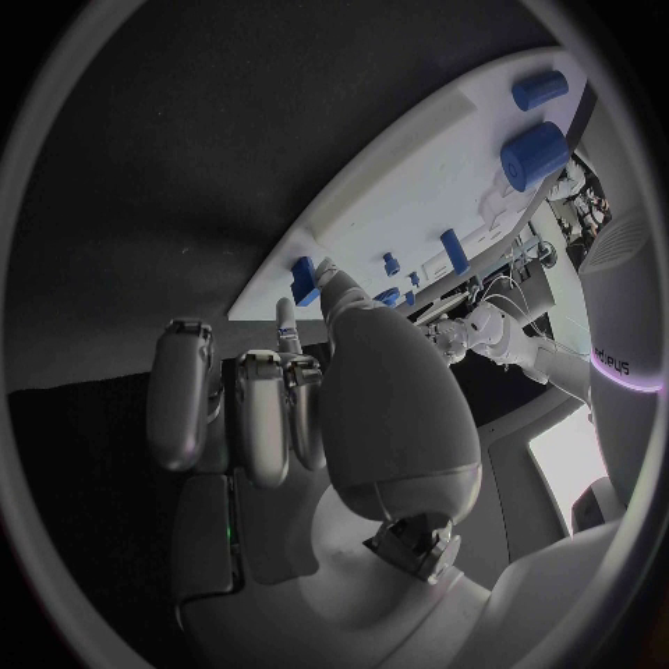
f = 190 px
> Guess how far point column 480, row 234 is from the lens. No need to be exact. Spell it out.
Twenty-one centimetres
> From this vantage point, how far off is point column 336, row 202? No need to be exact. Spell it out.
Nine centimetres
> Which is nearer to the camera, would you say: point column 488, row 416 or point column 418, row 239?
Point column 418, row 239
> Any idea how far point column 480, row 234 is from point column 291, row 280? No need to be exact. Spell it out.
Twenty-eight centimetres
> What's the distance to point column 296, row 124 from the camera position? No need to be exact. Spell it out.
Six centimetres
> Distance, point column 488, row 416 to point column 296, row 124? No need to be exact. Spell it out.
Two hundred ninety-five centimetres
